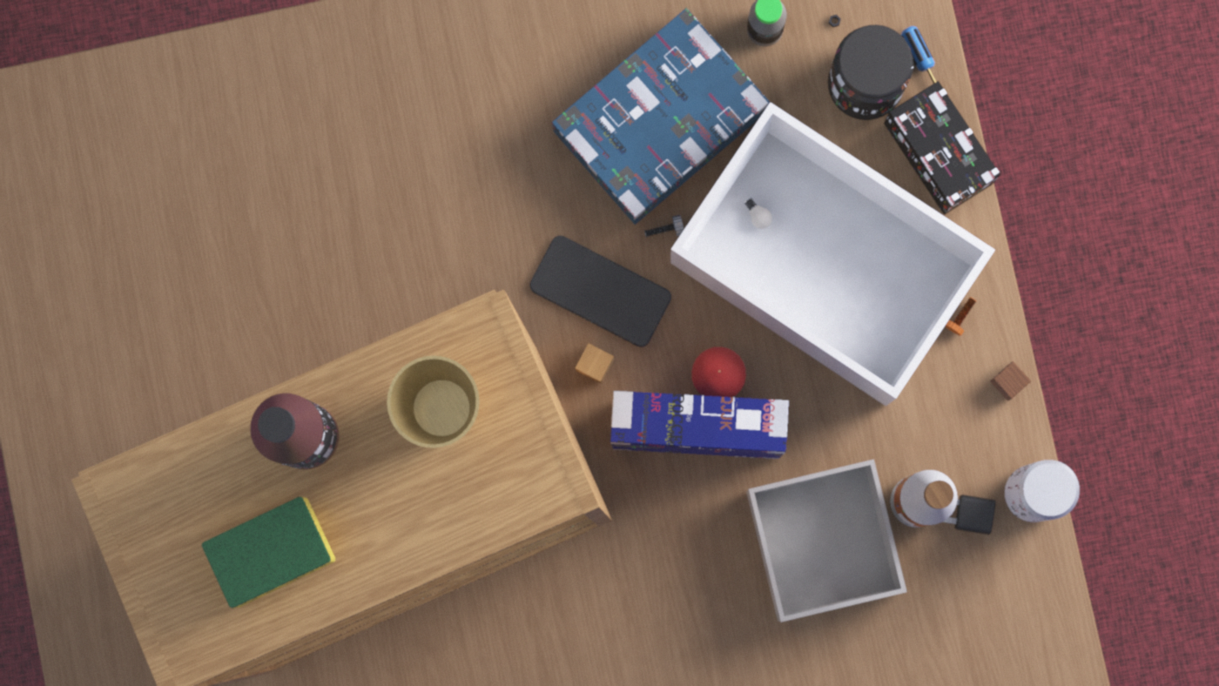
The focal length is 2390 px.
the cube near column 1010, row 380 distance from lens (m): 2.73
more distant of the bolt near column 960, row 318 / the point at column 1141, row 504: point at column 1141, row 504
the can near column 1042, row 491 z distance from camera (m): 2.63
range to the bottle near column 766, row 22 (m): 2.71
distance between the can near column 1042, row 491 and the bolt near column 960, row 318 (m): 0.24
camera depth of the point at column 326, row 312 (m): 2.79
